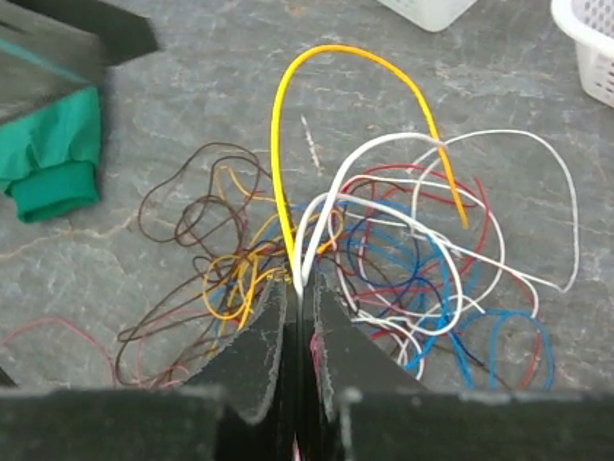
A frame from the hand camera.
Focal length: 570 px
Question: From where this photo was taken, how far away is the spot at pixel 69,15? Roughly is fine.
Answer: ~9 in

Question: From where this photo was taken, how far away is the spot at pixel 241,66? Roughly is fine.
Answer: ~22 in

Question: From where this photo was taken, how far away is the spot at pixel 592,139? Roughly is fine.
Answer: ~18 in

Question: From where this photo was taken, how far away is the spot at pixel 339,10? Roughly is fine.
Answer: ~23 in

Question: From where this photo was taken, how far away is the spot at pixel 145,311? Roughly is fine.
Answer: ~19 in

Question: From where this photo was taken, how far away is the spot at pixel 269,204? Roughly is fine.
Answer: ~20 in

